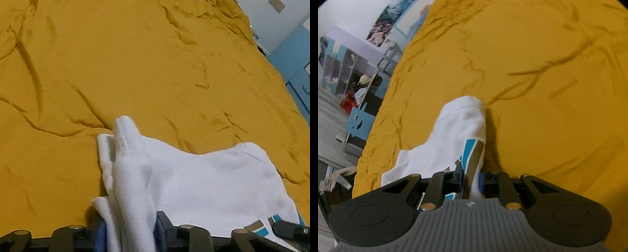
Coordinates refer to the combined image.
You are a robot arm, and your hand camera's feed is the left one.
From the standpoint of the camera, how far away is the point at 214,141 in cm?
32.4

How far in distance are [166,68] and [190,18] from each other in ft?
1.39

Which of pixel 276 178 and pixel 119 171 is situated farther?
pixel 276 178

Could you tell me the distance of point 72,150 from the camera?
0.18 meters

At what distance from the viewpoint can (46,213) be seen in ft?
0.44

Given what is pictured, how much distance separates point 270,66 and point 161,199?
1102 mm

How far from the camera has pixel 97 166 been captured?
186 mm

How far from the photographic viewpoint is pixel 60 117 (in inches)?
7.96

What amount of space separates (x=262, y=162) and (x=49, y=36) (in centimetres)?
29.4

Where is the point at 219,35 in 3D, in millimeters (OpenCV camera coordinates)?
(217, -306, 786)

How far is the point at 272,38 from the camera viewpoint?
6.860 feet

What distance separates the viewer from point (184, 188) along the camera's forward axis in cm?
18.8

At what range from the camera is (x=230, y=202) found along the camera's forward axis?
208 millimetres

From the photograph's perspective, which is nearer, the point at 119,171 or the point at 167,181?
the point at 119,171

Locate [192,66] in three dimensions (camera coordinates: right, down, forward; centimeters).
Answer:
(7.0, -11.0, 45.3)

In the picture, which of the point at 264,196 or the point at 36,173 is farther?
the point at 264,196

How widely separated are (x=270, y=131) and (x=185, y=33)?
29.9 centimetres
